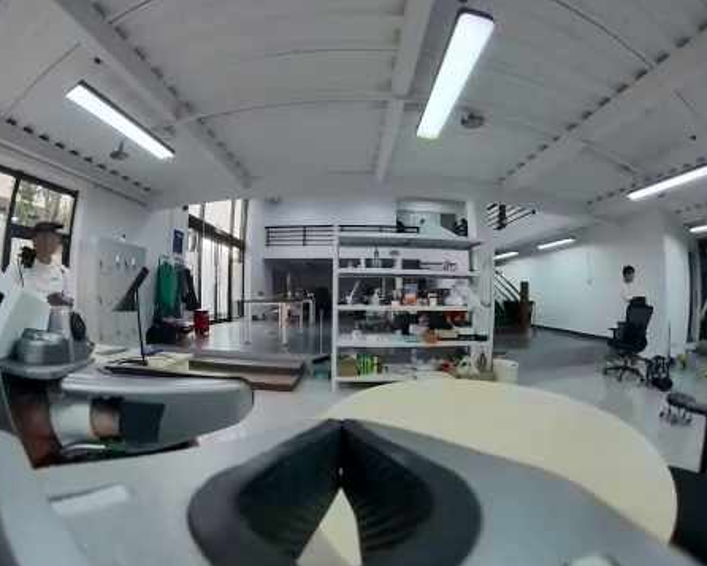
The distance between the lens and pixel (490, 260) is 9.4 ft.
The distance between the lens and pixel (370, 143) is 8.5 ft.
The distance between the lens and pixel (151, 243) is 11.1 ft.
